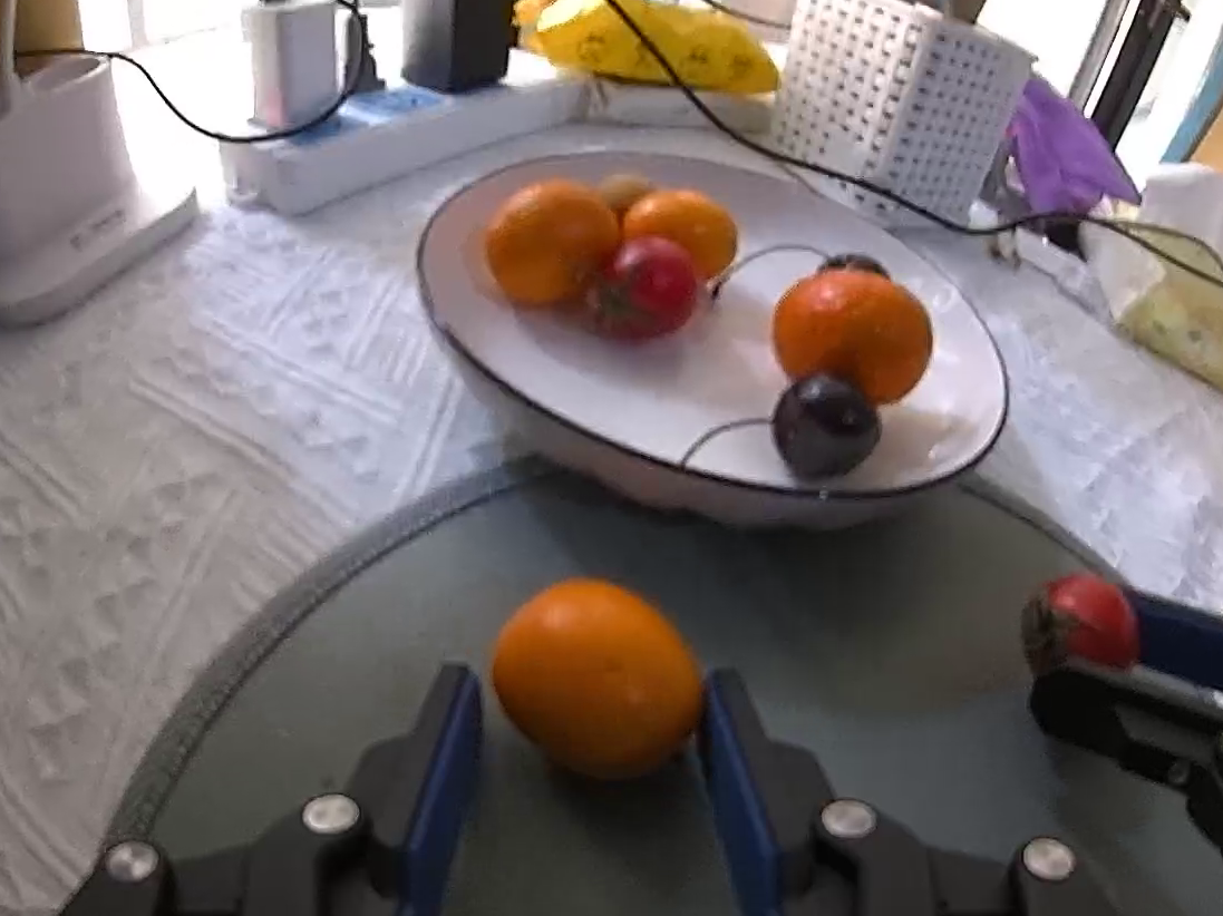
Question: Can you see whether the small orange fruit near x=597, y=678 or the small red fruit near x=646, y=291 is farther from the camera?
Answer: the small red fruit

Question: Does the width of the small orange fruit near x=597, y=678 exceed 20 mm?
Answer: yes

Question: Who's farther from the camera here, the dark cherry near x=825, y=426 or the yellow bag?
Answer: the yellow bag

